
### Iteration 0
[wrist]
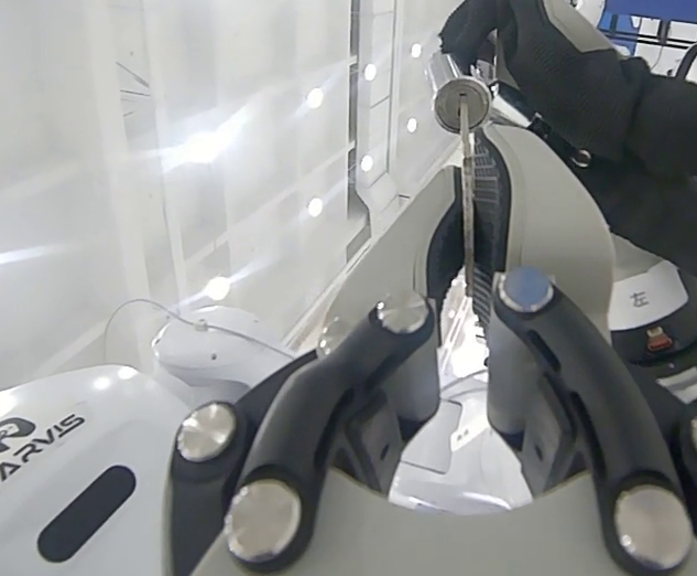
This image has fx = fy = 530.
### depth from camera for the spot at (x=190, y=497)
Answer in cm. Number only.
8.7

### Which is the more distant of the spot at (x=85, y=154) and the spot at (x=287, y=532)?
spot at (x=85, y=154)

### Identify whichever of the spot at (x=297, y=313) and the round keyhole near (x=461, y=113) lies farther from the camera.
spot at (x=297, y=313)


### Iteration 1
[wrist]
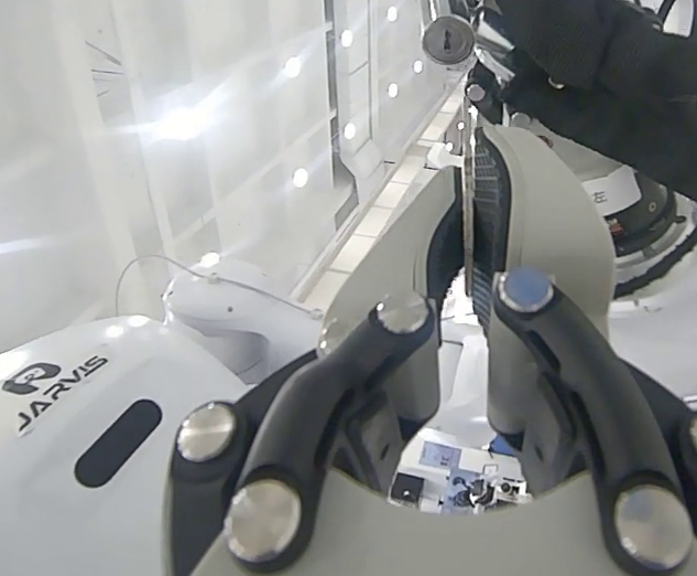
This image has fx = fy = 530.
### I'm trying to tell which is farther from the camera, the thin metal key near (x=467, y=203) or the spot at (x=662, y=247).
spot at (x=662, y=247)

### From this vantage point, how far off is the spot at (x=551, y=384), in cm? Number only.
8.9

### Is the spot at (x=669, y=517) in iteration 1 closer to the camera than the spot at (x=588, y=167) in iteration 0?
yep

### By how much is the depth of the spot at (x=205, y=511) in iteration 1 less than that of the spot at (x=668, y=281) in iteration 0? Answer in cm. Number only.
11.9


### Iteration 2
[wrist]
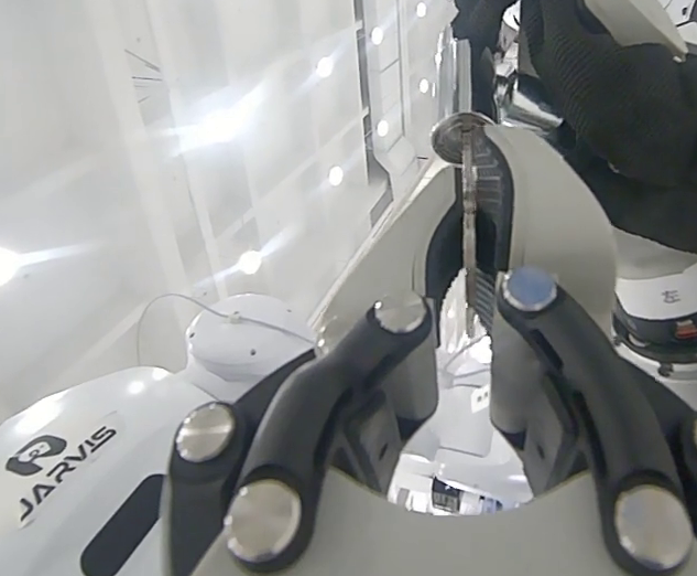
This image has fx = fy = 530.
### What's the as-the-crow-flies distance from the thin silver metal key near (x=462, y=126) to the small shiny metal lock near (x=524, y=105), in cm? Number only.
4.7

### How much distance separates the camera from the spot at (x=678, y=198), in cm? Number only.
14.1

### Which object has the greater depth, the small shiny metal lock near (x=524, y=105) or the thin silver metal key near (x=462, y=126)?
small shiny metal lock


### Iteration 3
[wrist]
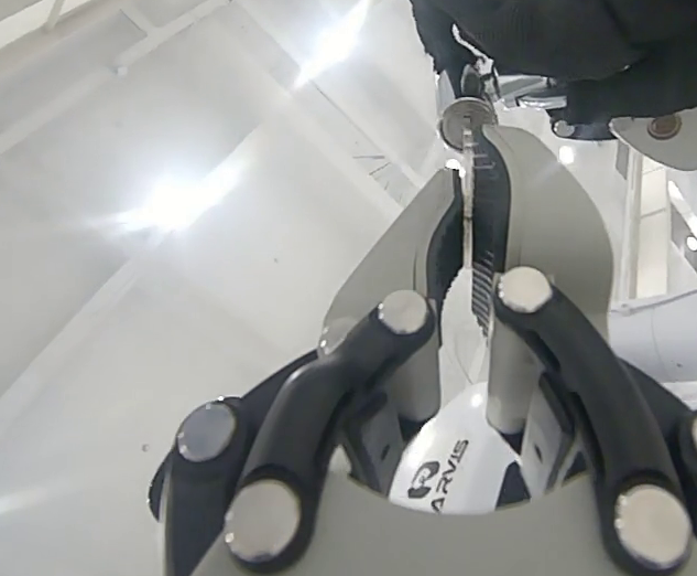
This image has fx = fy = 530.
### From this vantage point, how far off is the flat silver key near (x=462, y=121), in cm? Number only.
15.6


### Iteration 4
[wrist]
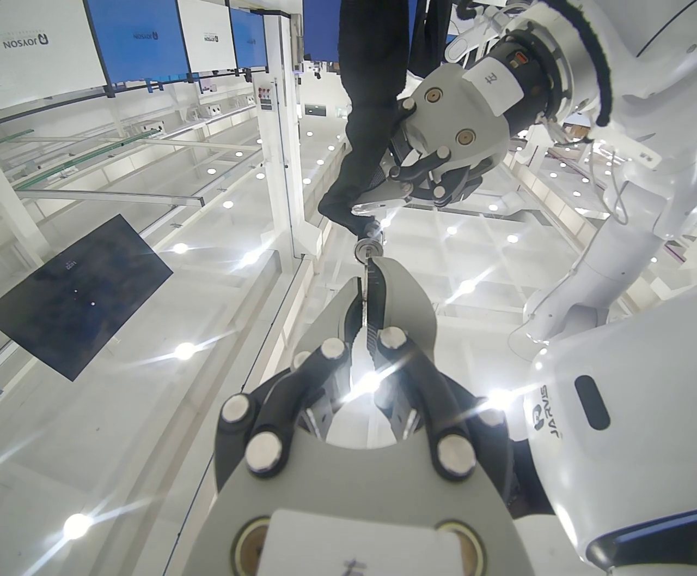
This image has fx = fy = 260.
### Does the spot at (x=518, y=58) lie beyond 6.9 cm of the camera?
yep

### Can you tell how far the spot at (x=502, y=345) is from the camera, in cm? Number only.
394.9

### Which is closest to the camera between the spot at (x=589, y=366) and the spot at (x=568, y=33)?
spot at (x=568, y=33)

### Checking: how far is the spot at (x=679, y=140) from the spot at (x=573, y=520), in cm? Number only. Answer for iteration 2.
11.3

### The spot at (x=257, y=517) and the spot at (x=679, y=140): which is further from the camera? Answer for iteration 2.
spot at (x=679, y=140)

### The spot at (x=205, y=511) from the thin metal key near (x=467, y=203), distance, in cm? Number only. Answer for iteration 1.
8.4

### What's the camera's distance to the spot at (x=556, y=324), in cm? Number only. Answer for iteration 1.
9.2

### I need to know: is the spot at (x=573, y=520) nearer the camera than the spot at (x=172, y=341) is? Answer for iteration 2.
yep

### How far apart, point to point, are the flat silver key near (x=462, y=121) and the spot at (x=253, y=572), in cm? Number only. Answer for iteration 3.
12.7

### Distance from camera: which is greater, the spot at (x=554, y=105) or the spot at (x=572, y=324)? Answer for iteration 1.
spot at (x=554, y=105)

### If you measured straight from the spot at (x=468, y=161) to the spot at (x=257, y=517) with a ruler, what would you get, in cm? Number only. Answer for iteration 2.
9.0

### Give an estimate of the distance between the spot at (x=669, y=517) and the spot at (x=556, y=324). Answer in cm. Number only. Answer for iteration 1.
3.5

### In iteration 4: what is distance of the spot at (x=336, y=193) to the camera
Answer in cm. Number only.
20.8

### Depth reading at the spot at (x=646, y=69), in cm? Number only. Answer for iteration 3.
14.1

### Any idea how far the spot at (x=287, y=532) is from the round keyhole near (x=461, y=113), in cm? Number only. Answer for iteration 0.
10.3

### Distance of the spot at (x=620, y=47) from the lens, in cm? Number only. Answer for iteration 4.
15.1

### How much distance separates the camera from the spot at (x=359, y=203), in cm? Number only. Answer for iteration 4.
20.6

